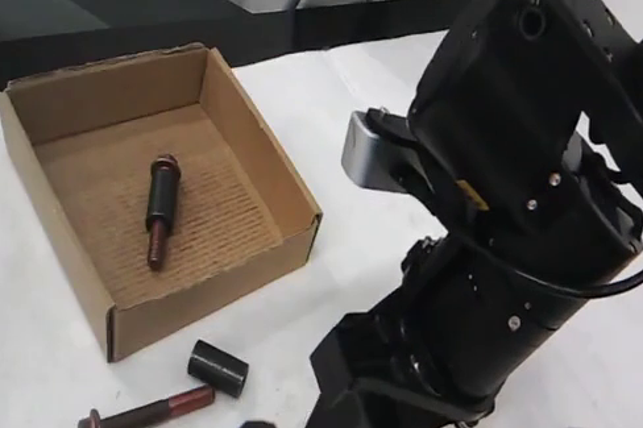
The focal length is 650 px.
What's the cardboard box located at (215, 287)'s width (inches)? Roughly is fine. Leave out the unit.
6
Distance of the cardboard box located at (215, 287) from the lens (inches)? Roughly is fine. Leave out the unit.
14
